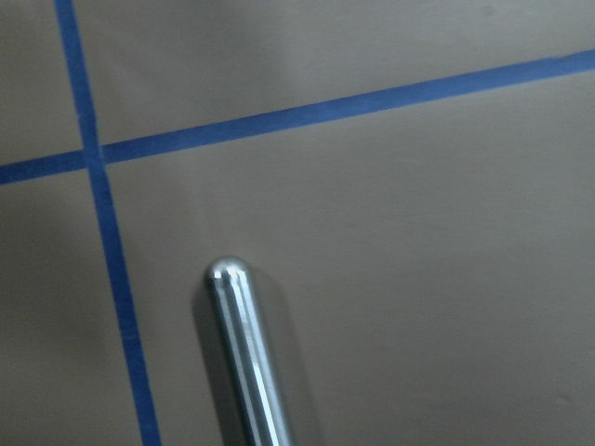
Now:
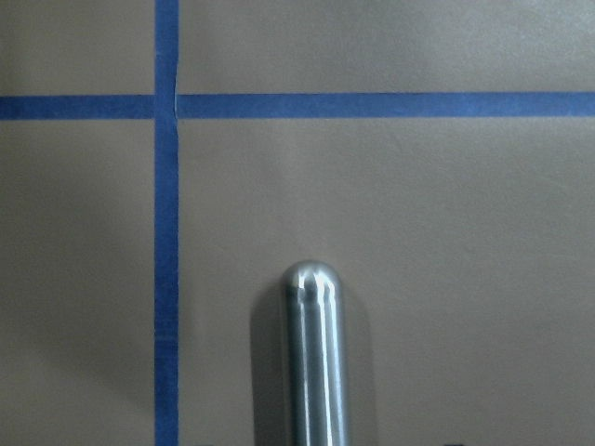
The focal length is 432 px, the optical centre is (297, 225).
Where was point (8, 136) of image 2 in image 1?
[11, 192]
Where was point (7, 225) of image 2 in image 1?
[22, 264]
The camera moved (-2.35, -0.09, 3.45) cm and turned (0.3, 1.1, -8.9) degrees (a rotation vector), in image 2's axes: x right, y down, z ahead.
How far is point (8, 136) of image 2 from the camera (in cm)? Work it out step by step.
Same point in image 1: (11, 192)
Lens distortion: small
Without the rotation = (11, 192) rotated by (-0.3, -1.1, 8.9) degrees = (8, 149)
Shift in y = 149 - 136 = 13 px
Pixels from centre = 149 - 225 = -76 px
Depth = (focal length * move down - pixels from centre * move ahead) / shift = (432 * (-0.09) - (-76) * 3.45) / 13 = (-38.88 - (-262.2)) / 13 = 223.32 / 13 = 17.2 cm
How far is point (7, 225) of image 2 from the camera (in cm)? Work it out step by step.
Same point in image 1: (22, 264)
Lens distortion: small
Without the rotation = (22, 264) rotated by (-0.3, -1.1, 8.9) degrees = (7, 223)
Shift in y = 223 - 225 = -2 px, too small to triangulate
Estimated depth: about 16.7 cm
